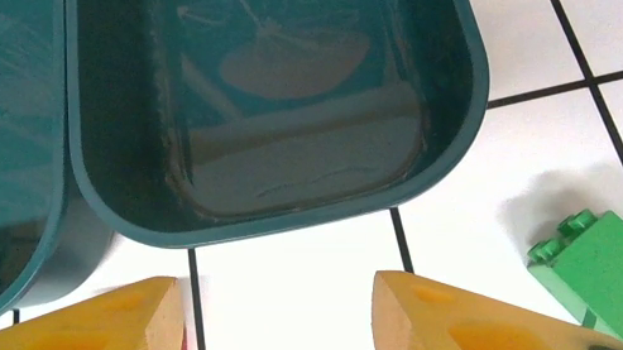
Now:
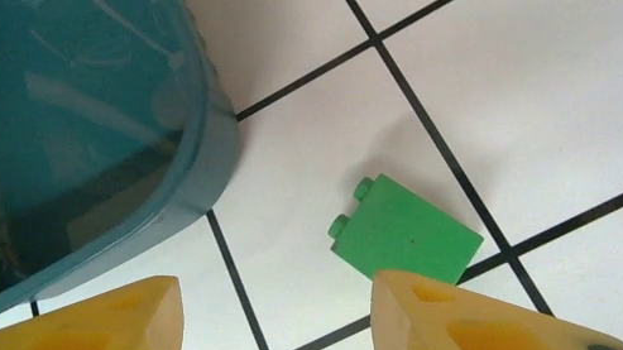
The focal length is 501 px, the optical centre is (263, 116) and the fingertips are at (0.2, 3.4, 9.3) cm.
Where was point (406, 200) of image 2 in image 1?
out of view
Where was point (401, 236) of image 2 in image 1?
out of view
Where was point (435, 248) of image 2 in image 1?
out of view
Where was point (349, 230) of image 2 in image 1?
[570, 253]
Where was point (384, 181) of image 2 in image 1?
[612, 217]
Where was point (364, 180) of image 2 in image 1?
[585, 210]
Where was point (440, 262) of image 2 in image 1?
out of view
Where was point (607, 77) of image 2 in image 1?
out of view
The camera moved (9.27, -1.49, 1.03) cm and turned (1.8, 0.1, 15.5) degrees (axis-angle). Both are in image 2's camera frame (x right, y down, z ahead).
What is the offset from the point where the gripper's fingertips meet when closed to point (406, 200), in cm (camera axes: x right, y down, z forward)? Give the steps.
In image 1: out of view, so can't triangulate
Depth by eye ≈ 16.6 cm
Right of the camera = (x - centre x) * depth / focal length = (406 - 263) * 16.6 / 501 = 4.7 cm
Down from the camera = (y - centre y) * depth / focal length = (200 - 116) * 16.6 / 501 = 2.8 cm
From the fingertips = (right, down, depth) - fingertips = (4.7, 2.8, 16.6) - (0.2, 3.4, 9.3) = (4.5, -0.6, 7.3) cm
Would closing now pinch that exact spot? no
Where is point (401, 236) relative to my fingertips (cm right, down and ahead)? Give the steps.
In image 1: out of view, so can't triangulate
Depth by eye ≈ 16.3 cm
Right of the camera = (x - centre x) * depth / focal length = (401 - 263) * 16.3 / 501 = 4.5 cm
Down from the camera = (y - centre y) * depth / focal length = (236 - 116) * 16.3 / 501 = 3.9 cm
From the fingertips = (right, down, depth) - fingertips = (4.5, 3.9, 16.3) - (0.2, 3.4, 9.3) = (4.3, 0.5, 7.0) cm
Would closing now pinch that exact spot? no
